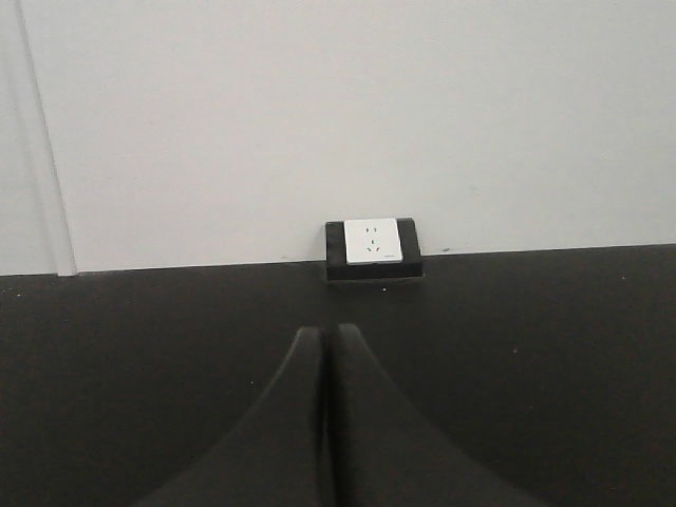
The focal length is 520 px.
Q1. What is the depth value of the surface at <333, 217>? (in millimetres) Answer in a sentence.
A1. From the lens, the surface at <333, 217> is about 839 millimetres away.

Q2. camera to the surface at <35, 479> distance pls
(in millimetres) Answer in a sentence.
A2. The surface at <35, 479> lies at roughly 420 millimetres from the camera.

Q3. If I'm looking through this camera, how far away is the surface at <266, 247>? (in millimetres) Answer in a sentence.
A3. In camera coordinates, the surface at <266, 247> has a depth of 852 millimetres.

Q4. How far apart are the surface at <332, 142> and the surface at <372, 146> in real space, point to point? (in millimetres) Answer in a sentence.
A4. From the surface at <332, 142> to the surface at <372, 146> it is 63 millimetres.

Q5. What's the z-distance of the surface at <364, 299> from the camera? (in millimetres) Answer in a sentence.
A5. In this image, the depth of the surface at <364, 299> is roughly 712 millimetres.

